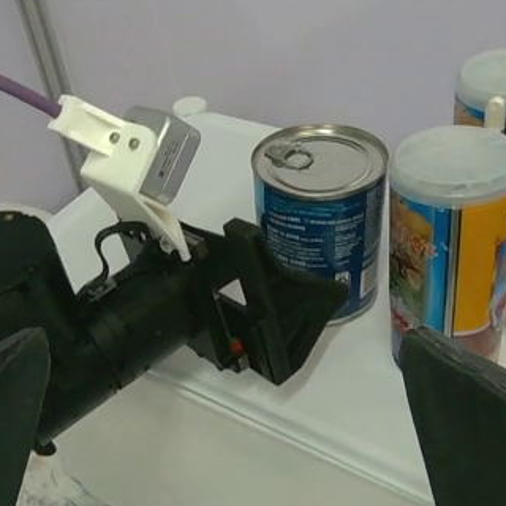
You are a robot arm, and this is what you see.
Suppose the blue-labelled steel can @ x=320, y=174 is centered in the frame; which way should the camera turn to center the soup can @ x=456, y=176 instead, right or left?
Options: left | right
right
After a 180-degree roll of the camera about its lens axis, is the blue-labelled steel can @ x=320, y=174 pictured to the right or left of the soup can @ x=456, y=176?
Options: right | left
right
